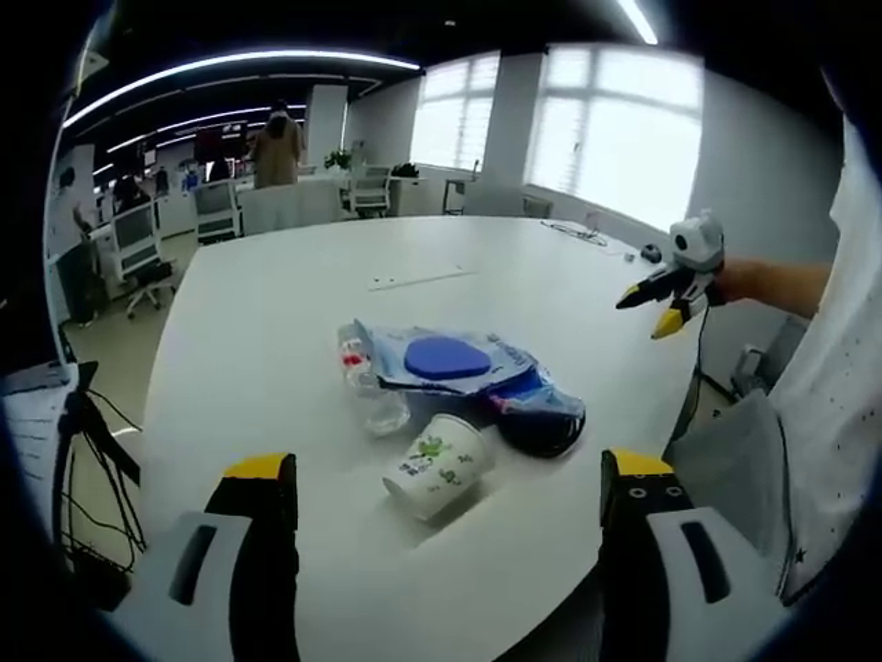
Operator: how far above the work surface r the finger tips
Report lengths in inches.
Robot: 6.1
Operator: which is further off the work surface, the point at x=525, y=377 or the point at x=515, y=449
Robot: point at x=525, y=377
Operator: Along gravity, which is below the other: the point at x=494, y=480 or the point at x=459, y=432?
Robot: point at x=494, y=480
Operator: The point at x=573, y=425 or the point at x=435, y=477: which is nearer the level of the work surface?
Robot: point at x=573, y=425
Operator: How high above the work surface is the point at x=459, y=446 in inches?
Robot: 2.4
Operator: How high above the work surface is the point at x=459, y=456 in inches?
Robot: 2.3
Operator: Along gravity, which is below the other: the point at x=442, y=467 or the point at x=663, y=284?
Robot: point at x=442, y=467
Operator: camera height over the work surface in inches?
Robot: 10.4
